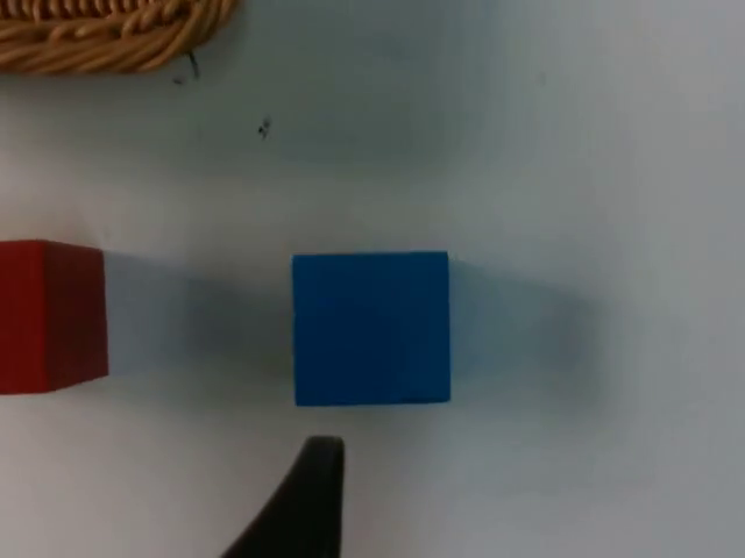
Operator: How far away does the blue cube sit from the point where this was shot? Round it. Tell me briefly.
Robot: 22 cm, roughly.
Operator: Is the blue cube's width under 8 cm?
Robot: Yep.
